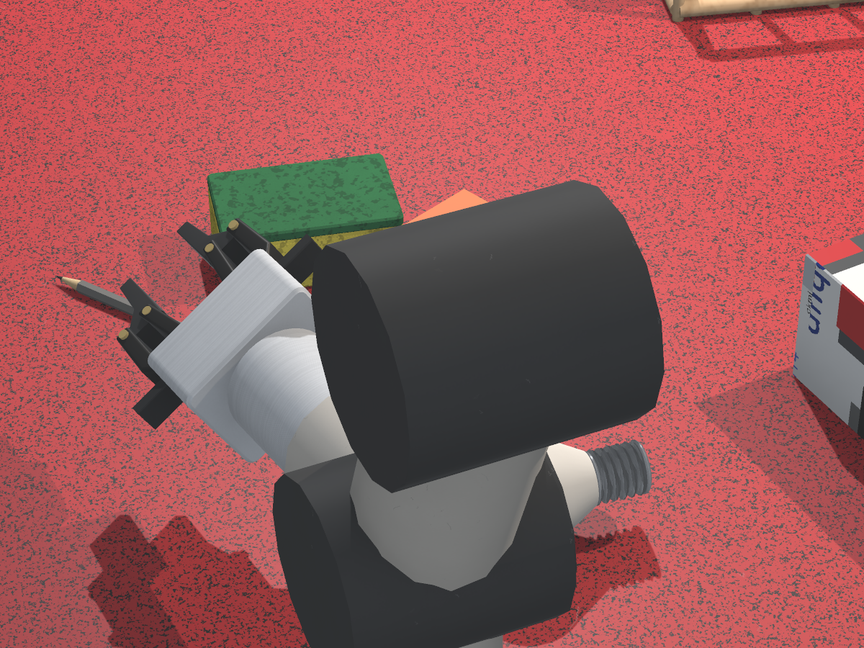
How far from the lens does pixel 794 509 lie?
3.738ft

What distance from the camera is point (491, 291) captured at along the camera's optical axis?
2.389 ft

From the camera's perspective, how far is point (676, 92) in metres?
1.42

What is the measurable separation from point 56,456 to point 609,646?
285 millimetres

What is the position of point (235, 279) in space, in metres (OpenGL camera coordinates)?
(-0.085, 0.019, -1.071)

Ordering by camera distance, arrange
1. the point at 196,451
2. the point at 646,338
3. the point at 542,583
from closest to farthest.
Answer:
the point at 646,338
the point at 542,583
the point at 196,451

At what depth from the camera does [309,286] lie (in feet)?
4.19

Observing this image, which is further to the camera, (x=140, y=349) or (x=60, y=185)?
(x=60, y=185)

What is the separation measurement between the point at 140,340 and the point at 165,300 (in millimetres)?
163

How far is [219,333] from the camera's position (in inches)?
41.61

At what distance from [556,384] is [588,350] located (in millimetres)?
14

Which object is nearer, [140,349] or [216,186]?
[140,349]

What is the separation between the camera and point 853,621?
1.08m

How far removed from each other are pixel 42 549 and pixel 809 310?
1.242 feet

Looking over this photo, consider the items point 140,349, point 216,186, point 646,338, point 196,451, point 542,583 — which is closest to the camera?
point 646,338

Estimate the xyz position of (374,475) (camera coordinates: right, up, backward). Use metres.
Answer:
(-0.018, -0.047, -0.766)

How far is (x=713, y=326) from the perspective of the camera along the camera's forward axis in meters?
1.25

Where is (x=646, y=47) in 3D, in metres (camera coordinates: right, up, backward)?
(0.127, 0.163, -1.460)

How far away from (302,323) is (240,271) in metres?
0.04

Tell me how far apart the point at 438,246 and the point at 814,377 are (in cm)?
49.9

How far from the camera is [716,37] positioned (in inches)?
57.84

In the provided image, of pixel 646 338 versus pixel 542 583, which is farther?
pixel 542 583

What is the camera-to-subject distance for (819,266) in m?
1.16
